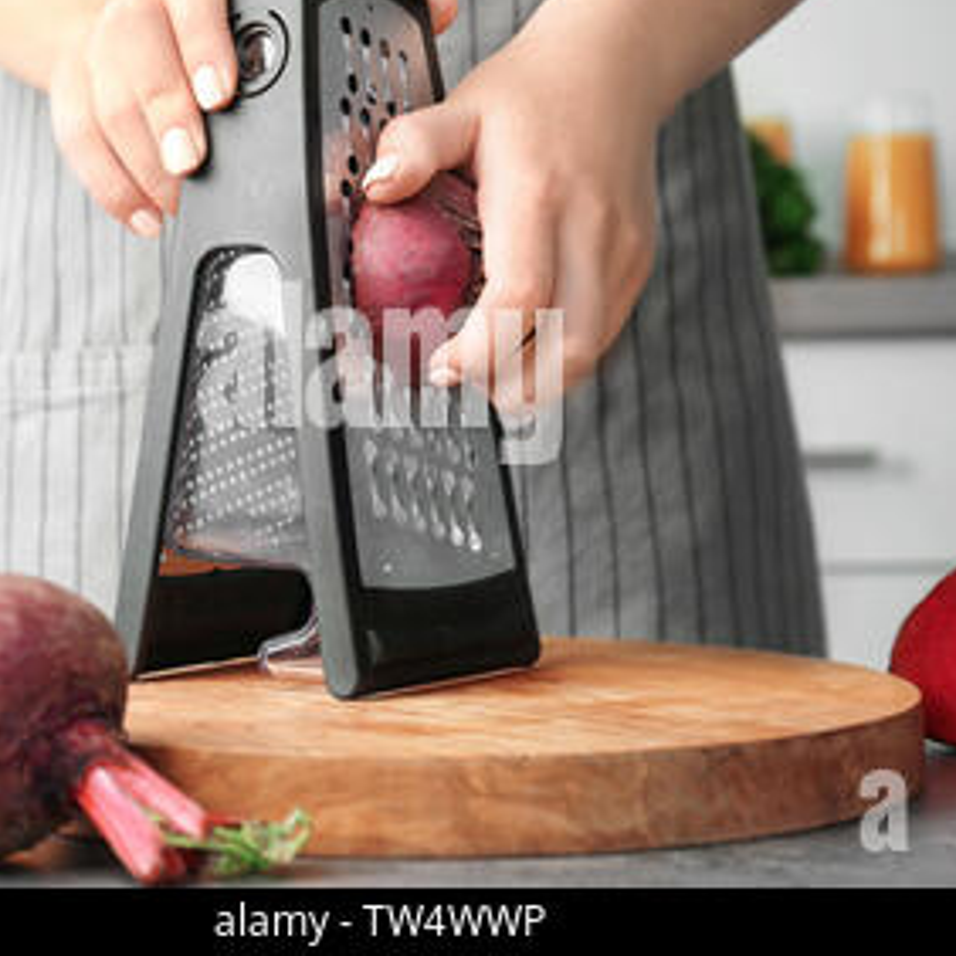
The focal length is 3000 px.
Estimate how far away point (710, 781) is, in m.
0.846
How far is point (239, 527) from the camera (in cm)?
100.8
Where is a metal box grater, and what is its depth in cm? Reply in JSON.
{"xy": [262, 377], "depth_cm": 100.9}
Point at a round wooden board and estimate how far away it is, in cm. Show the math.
Location: (540, 750)
Endpoints: (140, 750), (920, 744)
Size in the image = √((920 - 140)² + (750 - 744)²) = 780 px
Real size ≈ 22.4 cm
Distance = focal length · real size / size in the image = 3000 · 22.4 / 780 = 86.2 cm
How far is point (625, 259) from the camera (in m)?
1.020
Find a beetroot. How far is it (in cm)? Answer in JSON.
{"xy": [11, 730], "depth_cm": 79.0}
